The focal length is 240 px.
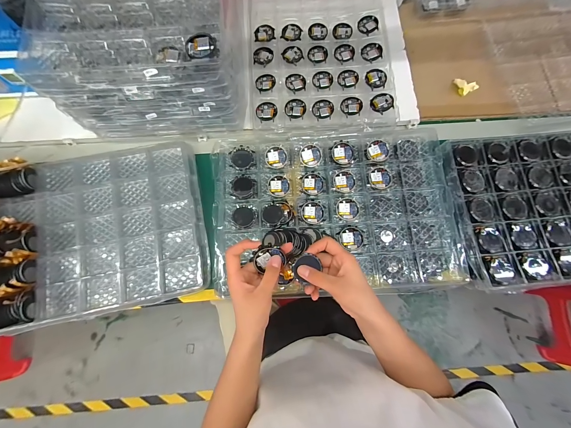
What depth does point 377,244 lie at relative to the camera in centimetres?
45.3

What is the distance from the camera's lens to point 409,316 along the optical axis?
3.738 ft

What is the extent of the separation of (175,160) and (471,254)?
61.2cm

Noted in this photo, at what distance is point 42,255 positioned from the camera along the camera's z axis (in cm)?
44.4

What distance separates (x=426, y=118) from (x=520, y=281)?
15.20 inches

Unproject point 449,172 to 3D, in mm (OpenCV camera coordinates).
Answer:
(339, -87, 494)

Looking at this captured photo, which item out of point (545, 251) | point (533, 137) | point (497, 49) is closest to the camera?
point (545, 251)

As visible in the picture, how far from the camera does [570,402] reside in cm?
102.7

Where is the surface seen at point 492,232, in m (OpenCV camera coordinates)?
(0.397, 0.034, 0.459)

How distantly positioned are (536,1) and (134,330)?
179.9cm

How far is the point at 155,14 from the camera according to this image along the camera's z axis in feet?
1.285

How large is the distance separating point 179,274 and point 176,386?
0.923m

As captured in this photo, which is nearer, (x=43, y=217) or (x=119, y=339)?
(x=43, y=217)

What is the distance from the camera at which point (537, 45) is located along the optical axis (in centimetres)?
59.2

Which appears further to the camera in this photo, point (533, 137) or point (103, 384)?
point (103, 384)

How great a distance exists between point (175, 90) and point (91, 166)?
0.264 metres

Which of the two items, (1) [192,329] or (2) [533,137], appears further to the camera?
(1) [192,329]

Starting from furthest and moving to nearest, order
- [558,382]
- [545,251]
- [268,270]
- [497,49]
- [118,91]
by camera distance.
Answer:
[558,382]
[497,49]
[545,251]
[118,91]
[268,270]

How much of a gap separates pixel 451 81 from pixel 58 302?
0.946 meters

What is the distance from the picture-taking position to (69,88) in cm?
39.9

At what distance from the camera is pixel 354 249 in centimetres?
44.5

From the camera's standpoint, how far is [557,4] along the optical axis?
61.7cm

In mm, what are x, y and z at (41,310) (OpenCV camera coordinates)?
(-428, 168, 422)
